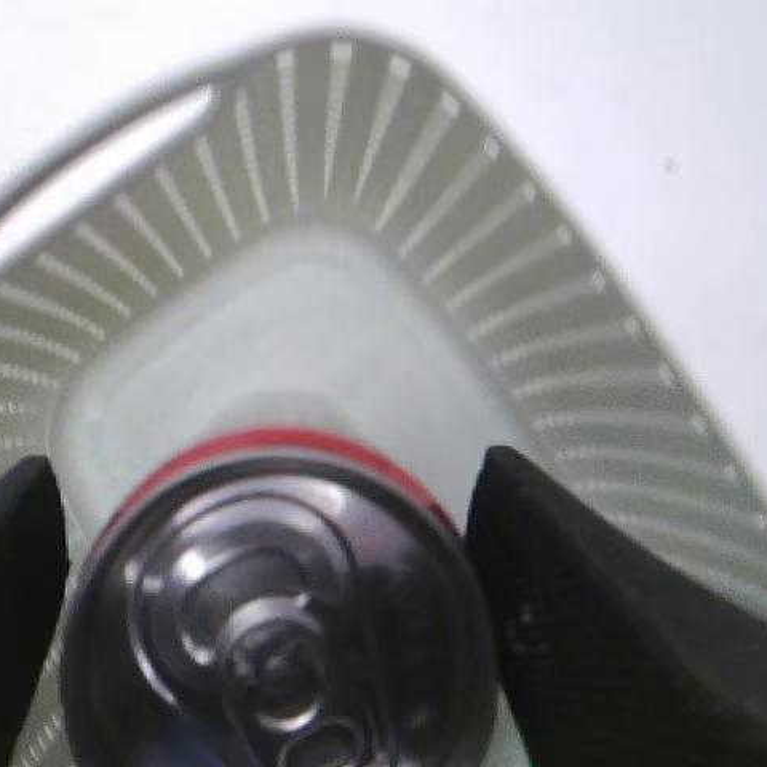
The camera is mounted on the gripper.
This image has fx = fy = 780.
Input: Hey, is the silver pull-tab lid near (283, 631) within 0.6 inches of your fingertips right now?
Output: no
